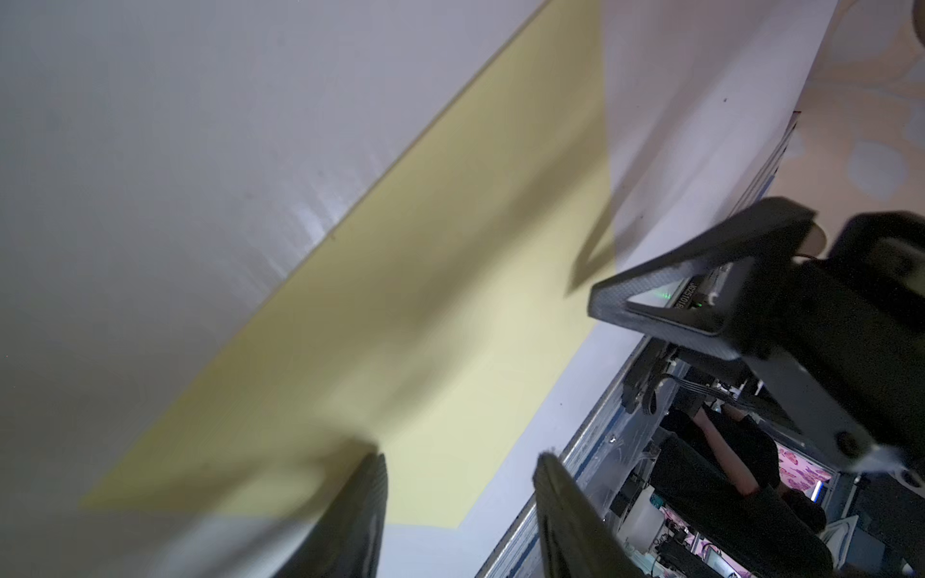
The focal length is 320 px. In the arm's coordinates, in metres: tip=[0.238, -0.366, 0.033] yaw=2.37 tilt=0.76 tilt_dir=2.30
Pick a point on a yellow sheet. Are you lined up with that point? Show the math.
Yellow sheet: pixel (409, 348)
Where the gripper would land if it went straight down: (422, 428)
Gap right in the image: about -0.002 m
Gap up in the image: about 0.034 m
Image right, in the arm's axes = (cos(yaw), sin(yaw)) = (cos(2.37), sin(2.37)) = (-0.717, 0.697)
Image up, in the arm's axes = (-sin(yaw), cos(yaw)) = (-0.697, -0.717)
Move = gap right * image right + gap up * image up = -0.002 * (-0.717, 0.697) + 0.034 * (-0.697, -0.717) = (-0.022, -0.026) m
Goal = tip + move = (0.238, -0.366) + (-0.022, -0.026) = (0.216, -0.392) m
Length of the move = sqrt((-0.022)^2 + (-0.026)^2) = 0.034 m
Lined up (within 0.02 m)? 0.034 >= 0.02, so no
